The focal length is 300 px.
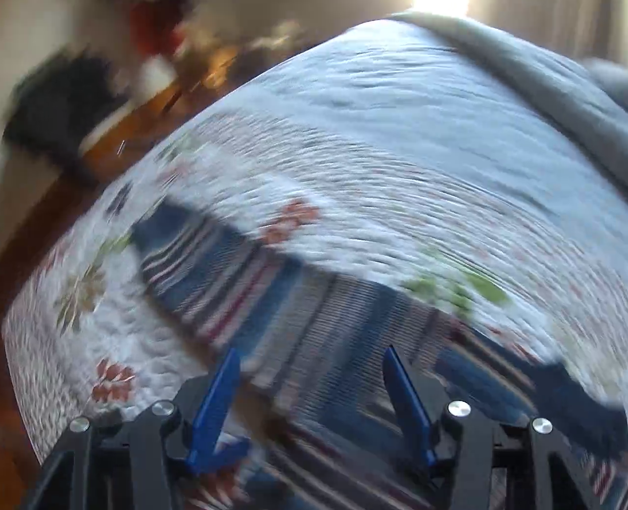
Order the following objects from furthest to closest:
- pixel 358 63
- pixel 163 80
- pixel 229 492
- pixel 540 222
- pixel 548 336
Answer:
pixel 163 80, pixel 358 63, pixel 540 222, pixel 548 336, pixel 229 492

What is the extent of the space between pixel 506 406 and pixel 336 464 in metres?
0.179

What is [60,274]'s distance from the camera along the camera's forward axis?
42.0 cm

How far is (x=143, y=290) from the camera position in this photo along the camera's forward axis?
0.373 metres

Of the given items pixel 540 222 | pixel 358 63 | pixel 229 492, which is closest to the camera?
pixel 229 492

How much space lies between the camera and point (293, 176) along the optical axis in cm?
47.2

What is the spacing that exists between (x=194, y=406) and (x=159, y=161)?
62.5 centimetres

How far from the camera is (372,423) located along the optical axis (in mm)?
243

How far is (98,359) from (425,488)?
42.6cm

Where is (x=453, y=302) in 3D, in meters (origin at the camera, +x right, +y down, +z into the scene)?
(0.161, 0.052, 0.316)

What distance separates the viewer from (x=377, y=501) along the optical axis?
0.646ft

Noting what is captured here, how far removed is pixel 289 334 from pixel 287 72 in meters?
0.742

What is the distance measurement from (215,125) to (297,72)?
30.1cm

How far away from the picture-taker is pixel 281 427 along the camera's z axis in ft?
0.814

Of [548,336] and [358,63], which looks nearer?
[548,336]

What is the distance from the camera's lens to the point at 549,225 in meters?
0.360

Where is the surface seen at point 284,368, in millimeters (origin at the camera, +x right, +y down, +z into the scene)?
(-29, 110, 276)

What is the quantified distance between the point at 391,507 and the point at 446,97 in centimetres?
76.8

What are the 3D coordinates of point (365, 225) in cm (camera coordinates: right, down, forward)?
(7.0, -4.0, 40.2)

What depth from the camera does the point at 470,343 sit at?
0.906 feet

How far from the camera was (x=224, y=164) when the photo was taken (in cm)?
51.3

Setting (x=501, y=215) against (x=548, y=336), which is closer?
(x=548, y=336)

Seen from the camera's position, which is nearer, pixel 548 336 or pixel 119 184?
pixel 548 336
